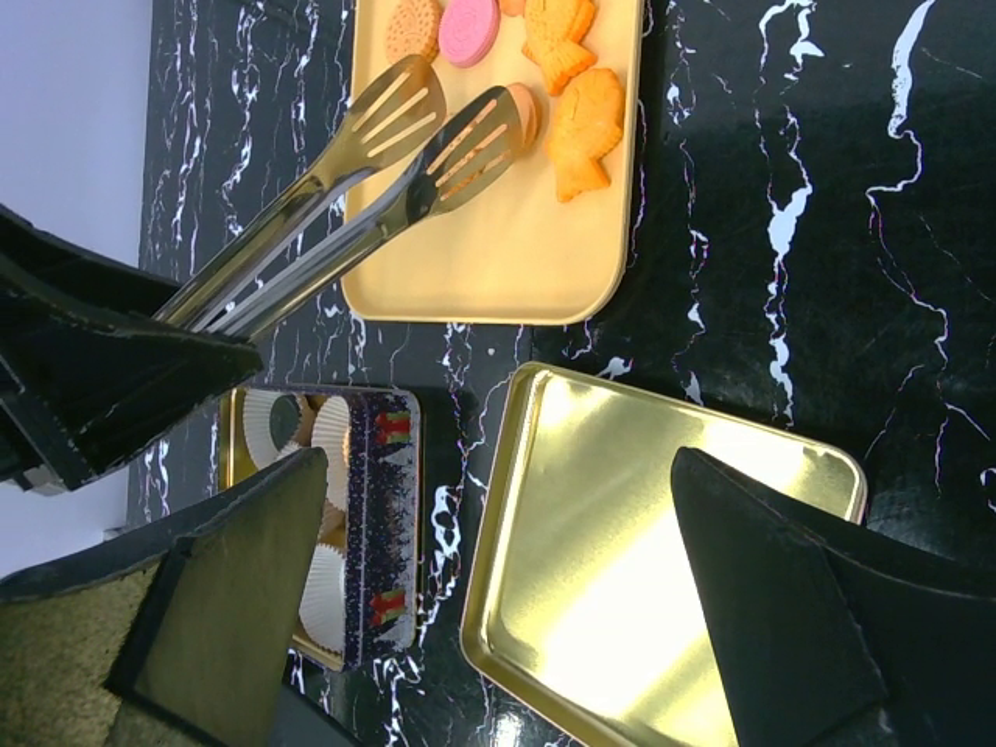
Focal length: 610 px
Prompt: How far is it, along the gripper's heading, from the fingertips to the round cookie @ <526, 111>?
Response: 23.1 cm

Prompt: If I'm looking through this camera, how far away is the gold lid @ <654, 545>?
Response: 28.8 cm

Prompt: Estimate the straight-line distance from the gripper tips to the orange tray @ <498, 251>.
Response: 21.9 cm

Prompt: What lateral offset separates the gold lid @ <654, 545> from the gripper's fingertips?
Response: 7.3 cm right

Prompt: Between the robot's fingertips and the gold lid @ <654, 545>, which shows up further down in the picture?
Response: the gold lid @ <654, 545>

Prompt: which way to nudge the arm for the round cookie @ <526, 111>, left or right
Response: right

